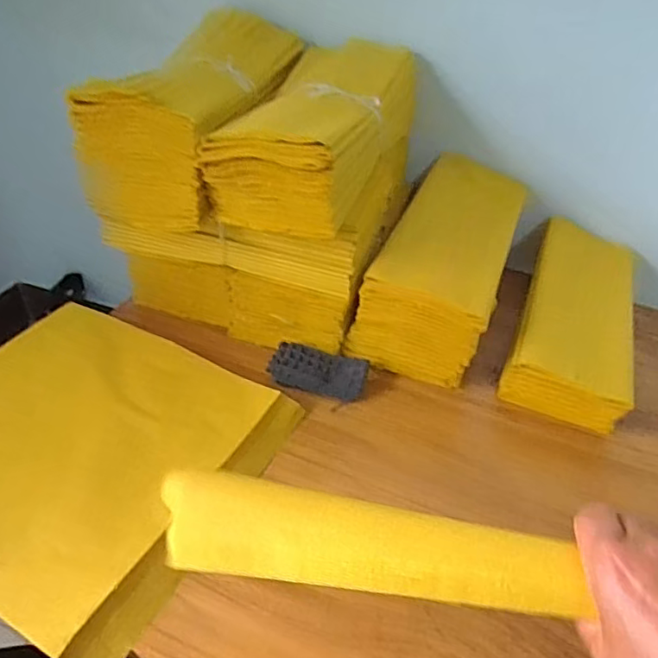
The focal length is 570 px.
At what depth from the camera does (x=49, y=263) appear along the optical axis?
1.35m

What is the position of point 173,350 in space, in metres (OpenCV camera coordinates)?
(-0.176, 0.024, 0.648)

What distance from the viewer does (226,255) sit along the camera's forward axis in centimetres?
66.1

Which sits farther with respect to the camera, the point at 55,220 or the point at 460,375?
the point at 55,220

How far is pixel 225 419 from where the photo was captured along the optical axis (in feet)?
1.90

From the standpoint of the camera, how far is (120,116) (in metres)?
0.55

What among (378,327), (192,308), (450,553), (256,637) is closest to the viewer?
(450,553)

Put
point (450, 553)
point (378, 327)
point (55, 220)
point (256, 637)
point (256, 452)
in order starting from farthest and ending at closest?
point (55, 220)
point (378, 327)
point (256, 452)
point (256, 637)
point (450, 553)

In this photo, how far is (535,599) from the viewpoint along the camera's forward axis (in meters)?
0.32

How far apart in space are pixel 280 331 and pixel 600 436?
373mm

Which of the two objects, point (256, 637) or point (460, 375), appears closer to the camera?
point (256, 637)

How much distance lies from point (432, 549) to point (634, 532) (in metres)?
0.11

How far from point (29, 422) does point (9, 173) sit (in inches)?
35.25

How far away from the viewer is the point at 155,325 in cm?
70.4

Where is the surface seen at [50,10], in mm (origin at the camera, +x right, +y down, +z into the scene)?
(-580, -663, 1191)

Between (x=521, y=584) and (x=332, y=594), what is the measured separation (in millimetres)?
192

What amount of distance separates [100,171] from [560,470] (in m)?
0.56

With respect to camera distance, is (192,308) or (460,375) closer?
(460,375)

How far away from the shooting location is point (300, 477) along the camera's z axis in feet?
1.83

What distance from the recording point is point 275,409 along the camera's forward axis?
593mm

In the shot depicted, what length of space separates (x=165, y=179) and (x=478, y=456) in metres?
0.43

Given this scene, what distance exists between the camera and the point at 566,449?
23.37 inches

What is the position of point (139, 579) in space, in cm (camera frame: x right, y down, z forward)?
(-15.1, 20.0, 45.6)
